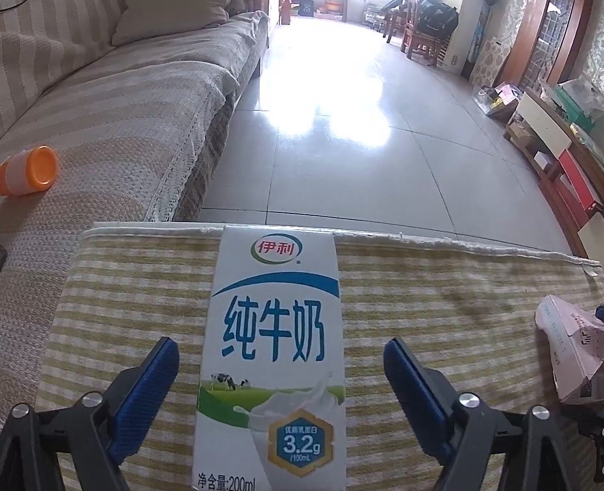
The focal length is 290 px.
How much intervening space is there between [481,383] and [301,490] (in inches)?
4.84

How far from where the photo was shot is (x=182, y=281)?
0.482 ft

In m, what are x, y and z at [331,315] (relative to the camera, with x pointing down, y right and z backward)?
(0.027, 0.011, -0.107)

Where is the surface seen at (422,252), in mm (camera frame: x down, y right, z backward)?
(4, 80, -178)

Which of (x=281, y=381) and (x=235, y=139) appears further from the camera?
(x=235, y=139)

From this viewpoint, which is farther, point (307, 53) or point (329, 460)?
point (307, 53)

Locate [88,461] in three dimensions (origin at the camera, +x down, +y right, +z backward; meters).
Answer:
(0.048, -0.048, -0.036)

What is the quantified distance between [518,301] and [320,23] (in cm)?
386.0

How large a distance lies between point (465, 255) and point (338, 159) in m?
0.850

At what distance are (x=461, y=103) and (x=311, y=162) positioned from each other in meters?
1.470

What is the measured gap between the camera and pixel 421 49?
212.1 centimetres

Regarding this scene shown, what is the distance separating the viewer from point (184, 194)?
15.83 inches

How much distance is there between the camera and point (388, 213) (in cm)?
84.0

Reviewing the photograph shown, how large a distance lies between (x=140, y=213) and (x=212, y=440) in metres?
0.272

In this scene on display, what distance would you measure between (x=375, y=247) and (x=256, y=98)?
127.5 centimetres

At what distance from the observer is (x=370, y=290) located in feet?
0.520

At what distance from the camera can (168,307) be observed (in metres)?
0.137

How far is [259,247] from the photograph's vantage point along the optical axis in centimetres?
12.1

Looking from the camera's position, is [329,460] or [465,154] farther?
[465,154]

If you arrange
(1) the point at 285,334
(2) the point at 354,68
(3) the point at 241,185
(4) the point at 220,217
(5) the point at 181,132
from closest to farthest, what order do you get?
(1) the point at 285,334 → (5) the point at 181,132 → (4) the point at 220,217 → (3) the point at 241,185 → (2) the point at 354,68

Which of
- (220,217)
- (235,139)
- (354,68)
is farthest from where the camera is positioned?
(354,68)

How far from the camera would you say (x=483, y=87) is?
68.35 inches

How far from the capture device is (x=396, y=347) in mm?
96
